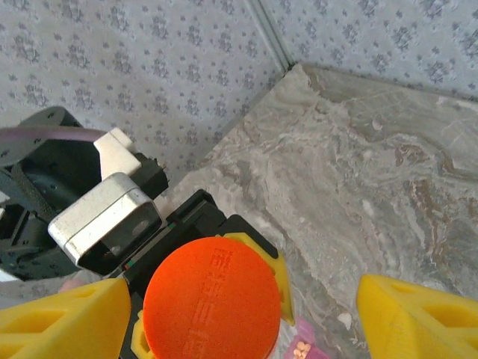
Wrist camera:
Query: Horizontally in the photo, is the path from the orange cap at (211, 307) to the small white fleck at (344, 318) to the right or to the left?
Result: right
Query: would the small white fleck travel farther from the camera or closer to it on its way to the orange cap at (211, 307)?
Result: closer
